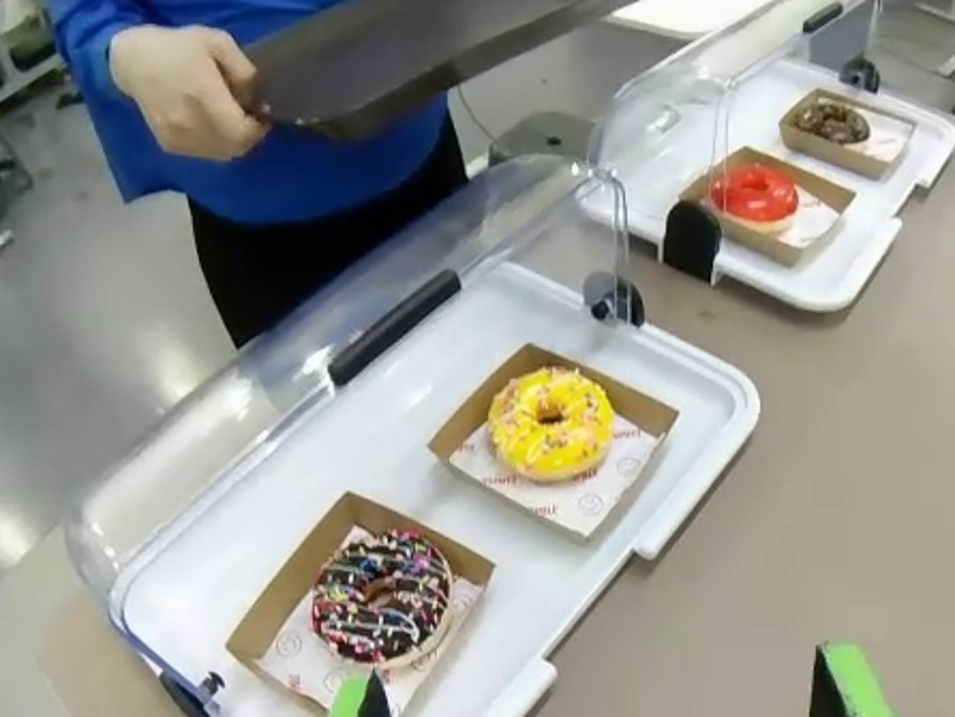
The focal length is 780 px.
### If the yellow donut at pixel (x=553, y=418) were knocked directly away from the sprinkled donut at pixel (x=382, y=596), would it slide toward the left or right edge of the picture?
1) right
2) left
1

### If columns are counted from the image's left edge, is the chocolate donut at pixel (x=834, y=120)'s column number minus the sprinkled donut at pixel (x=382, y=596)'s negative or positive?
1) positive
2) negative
1

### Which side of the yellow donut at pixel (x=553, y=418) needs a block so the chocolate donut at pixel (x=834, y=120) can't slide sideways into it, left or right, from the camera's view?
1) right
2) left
1

